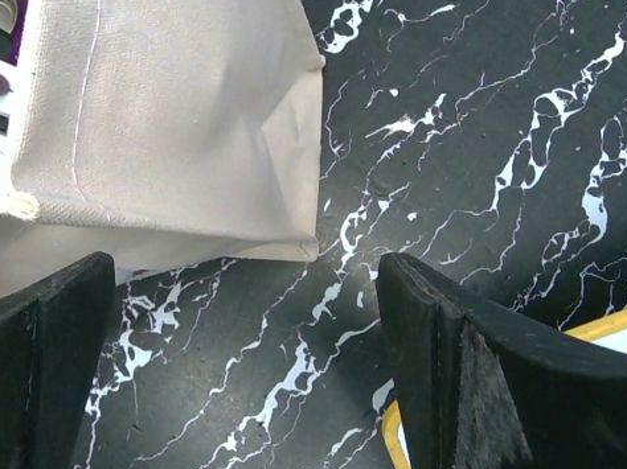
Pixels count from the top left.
The beige bag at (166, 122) closer than 12 centimeters to the fingertips? Yes or no?
yes

